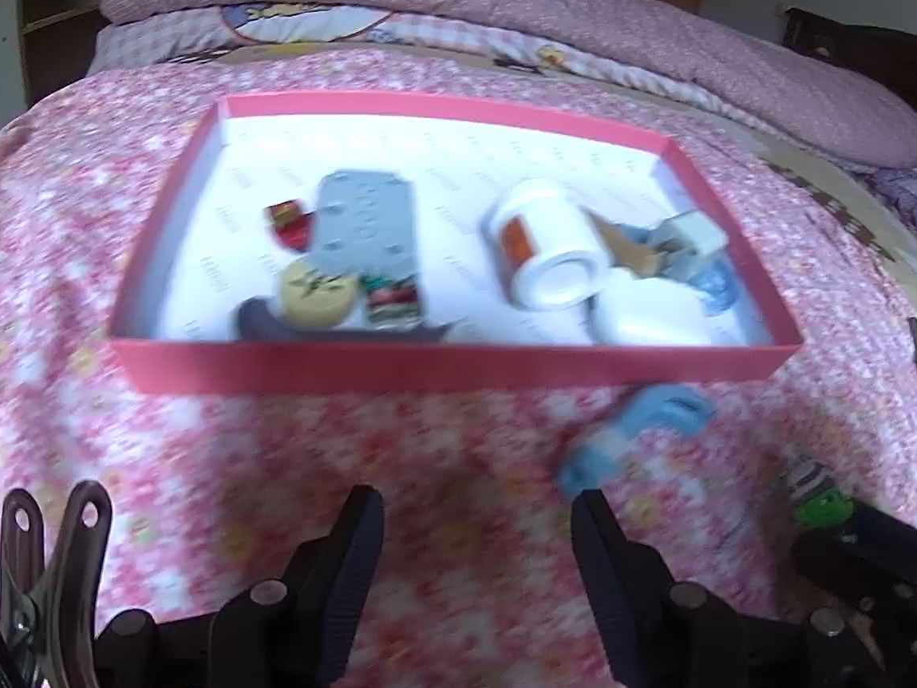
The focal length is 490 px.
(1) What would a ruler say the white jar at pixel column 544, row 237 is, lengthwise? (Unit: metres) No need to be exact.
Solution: Approx. 0.06 m.
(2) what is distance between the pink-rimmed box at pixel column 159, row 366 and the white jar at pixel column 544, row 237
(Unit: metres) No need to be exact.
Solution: Approx. 0.14 m.
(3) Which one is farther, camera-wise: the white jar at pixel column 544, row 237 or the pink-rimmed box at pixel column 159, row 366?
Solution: The white jar.
